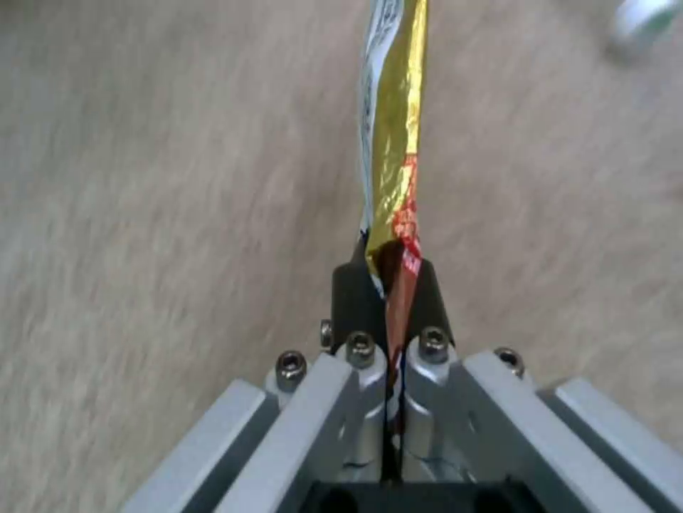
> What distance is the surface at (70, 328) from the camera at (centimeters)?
16.4 centimetres
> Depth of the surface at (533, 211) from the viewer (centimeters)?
19.2 centimetres
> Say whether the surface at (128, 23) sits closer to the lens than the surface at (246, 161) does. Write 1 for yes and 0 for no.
0
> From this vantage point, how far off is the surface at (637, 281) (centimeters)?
17.9 centimetres
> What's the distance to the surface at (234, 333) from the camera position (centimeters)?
16.5 centimetres
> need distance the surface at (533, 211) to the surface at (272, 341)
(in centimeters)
15.0 centimetres
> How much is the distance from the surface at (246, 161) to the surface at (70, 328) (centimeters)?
10.6 centimetres
